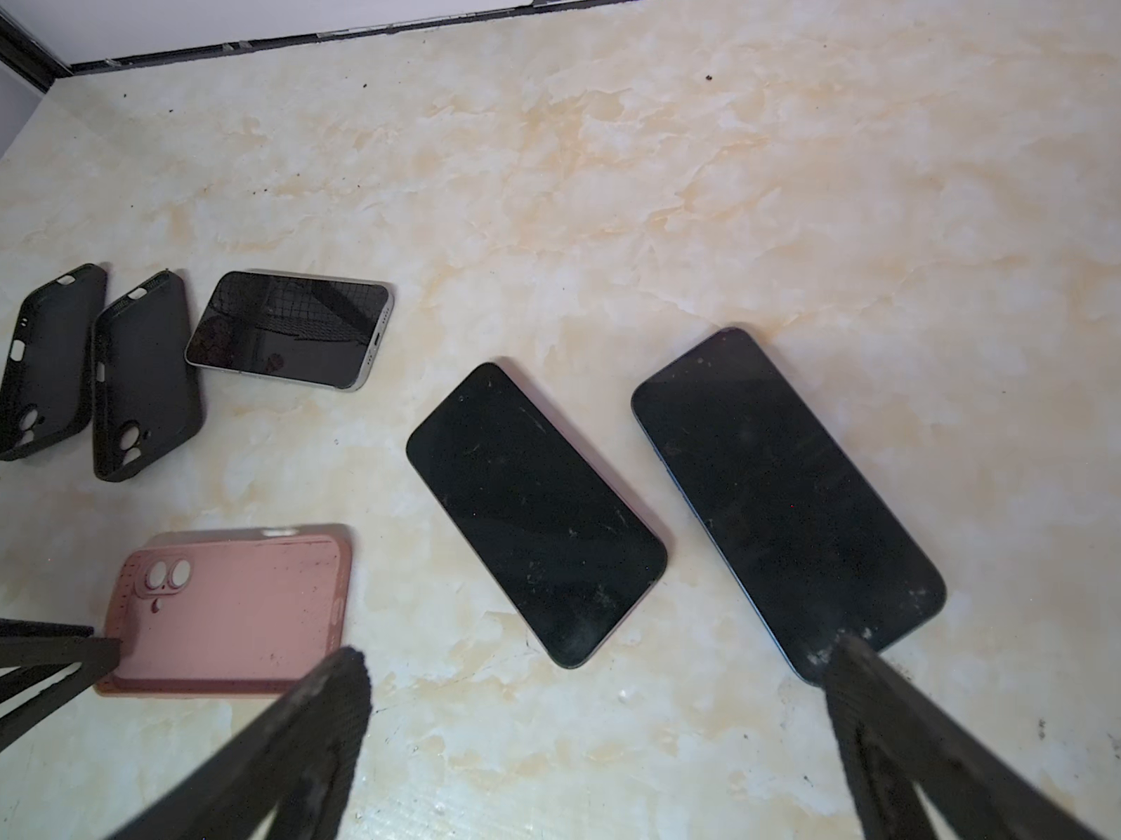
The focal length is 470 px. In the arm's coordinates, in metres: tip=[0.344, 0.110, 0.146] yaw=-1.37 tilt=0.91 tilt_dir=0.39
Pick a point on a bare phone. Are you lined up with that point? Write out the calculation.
Bare phone: pixel (288, 326)
Spot straight below the gripper: (656, 642)
Offset right in the image ≈ -0.236 m
Offset up in the image ≈ 0.179 m
Image right, in the arm's axes = (cos(yaw), sin(yaw)) = (cos(-1.37), sin(-1.37)) = (0.199, -0.980)
Image up, in the arm's axes = (-sin(yaw), cos(yaw)) = (0.980, 0.199)
Move = offset right × image right + offset up × image up = -0.236 × (0.199, -0.980) + 0.179 × (0.980, 0.199) = (0.128, 0.267) m
New position = tip + move = (0.344, 0.110) + (0.128, 0.267) = (0.472, 0.377) m
Length of the move = √(0.128² + 0.267²) = 0.296 m
Lined up (within 0.02 m)? 0.296 ≥ 0.02, so no
